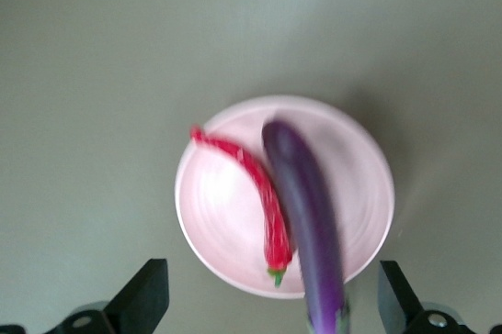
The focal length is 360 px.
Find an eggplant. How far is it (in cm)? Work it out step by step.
Position in the image: (308, 221)
Opposite edges: (294, 238), (337, 228)
Span in the image = sqrt((337 - 294)^2 + (238 - 228)^2) = 44 px
Real span: about 4.0 cm
Distance = focal length * real span / span in the image = 360 * 4.0 / 44 = 32.7 cm
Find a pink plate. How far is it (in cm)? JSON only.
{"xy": [216, 221], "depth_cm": 35.1}
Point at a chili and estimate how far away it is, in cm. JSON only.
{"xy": [273, 217], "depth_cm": 32.2}
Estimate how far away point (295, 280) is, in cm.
35.7
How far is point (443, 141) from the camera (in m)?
0.325
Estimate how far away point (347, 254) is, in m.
0.349
